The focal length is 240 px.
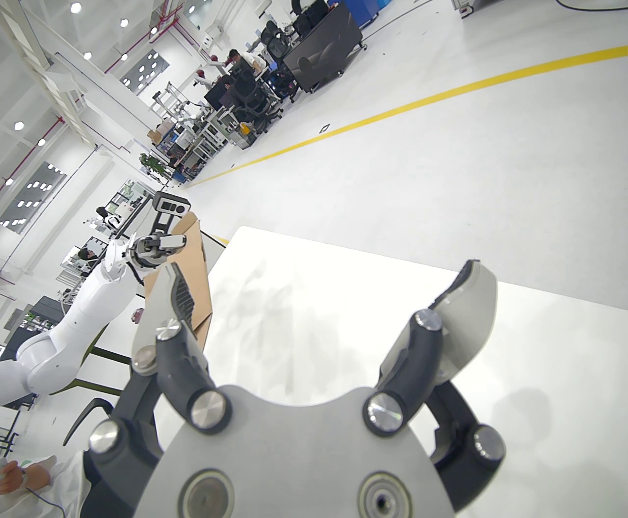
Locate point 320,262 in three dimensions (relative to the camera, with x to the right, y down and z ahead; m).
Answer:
(0.020, 0.035, 0.486)

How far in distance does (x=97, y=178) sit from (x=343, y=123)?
6107mm

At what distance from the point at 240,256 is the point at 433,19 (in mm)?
3570

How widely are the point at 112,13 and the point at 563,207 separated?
7.411 m

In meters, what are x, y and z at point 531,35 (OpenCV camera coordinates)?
(1.431, -1.355, 1.310)

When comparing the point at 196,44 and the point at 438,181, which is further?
the point at 196,44

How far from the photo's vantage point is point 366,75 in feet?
8.919

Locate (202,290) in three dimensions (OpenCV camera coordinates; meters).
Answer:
(-0.155, 0.065, 0.334)

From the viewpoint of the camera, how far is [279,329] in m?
0.461

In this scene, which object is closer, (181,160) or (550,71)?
(550,71)

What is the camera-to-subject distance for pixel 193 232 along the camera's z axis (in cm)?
39.3

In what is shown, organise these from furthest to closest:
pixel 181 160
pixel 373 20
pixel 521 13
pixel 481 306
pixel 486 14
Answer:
1. pixel 181 160
2. pixel 373 20
3. pixel 486 14
4. pixel 521 13
5. pixel 481 306

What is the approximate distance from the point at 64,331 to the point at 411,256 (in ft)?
3.831

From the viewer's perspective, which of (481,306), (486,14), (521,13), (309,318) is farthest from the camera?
(486,14)

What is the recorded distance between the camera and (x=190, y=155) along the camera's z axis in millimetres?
5112

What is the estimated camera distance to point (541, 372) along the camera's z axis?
0.646 ft

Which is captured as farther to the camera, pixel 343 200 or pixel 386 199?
pixel 343 200

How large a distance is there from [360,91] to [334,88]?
774mm

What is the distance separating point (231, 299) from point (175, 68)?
25.492ft

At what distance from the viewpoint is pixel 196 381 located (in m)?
0.063

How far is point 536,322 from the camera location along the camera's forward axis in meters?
0.218

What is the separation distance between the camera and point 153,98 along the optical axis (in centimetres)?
527.1

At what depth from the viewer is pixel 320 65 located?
9.768ft
